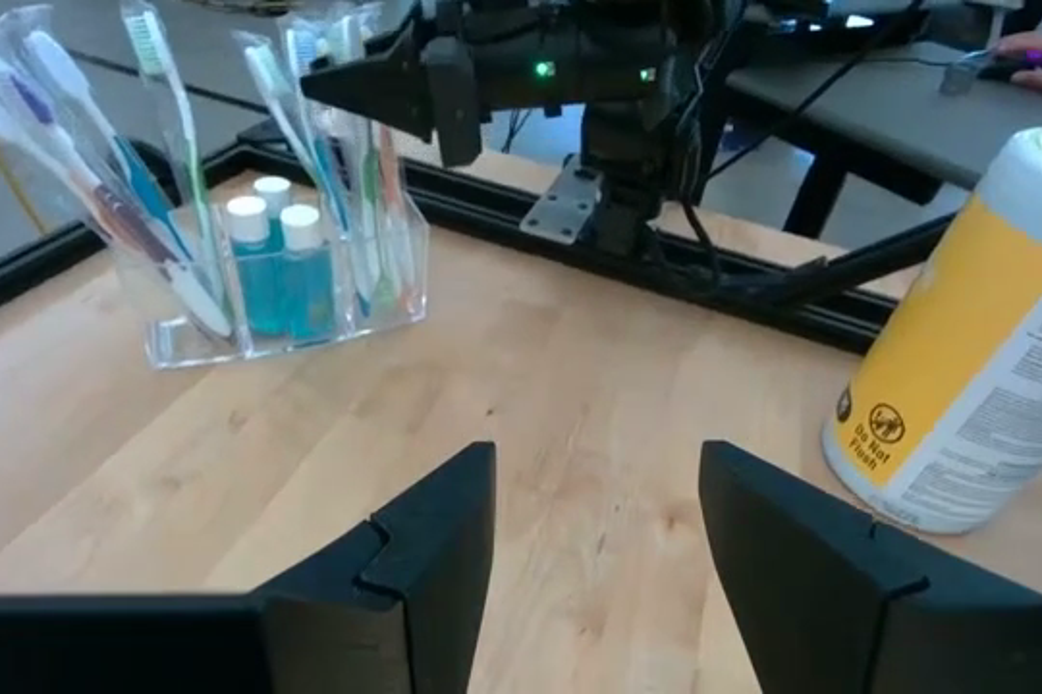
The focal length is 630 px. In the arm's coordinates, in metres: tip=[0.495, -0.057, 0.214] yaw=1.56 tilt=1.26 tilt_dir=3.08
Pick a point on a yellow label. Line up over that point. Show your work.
Yellow label: pixel (985, 280)
Where the gripper would land: below the picture
Gap right in the picture: about 0.213 m
Gap up in the picture: about 0.180 m
Picture right, in the arm's axes = (cos(yaw), sin(yaw)) = (cos(1.56), sin(1.56)) = (0.011, 1.000)
Picture up, in the arm's axes = (-sin(yaw), cos(yaw)) = (-1.000, 0.011)
Move = gap right * picture right + gap up * picture up = 0.213 * (0.011, 1.000) + 0.180 * (-1.000, 0.011) = (-0.178, 0.215) m
New position = tip + move = (0.495, -0.057) + (-0.178, 0.215) = (0.317, 0.158) m
Length of the move = sqrt((-0.178)^2 + 0.215^2) = 0.279 m
Lined up before the move (within 0.02 m)? 0.279 >= 0.02, so no
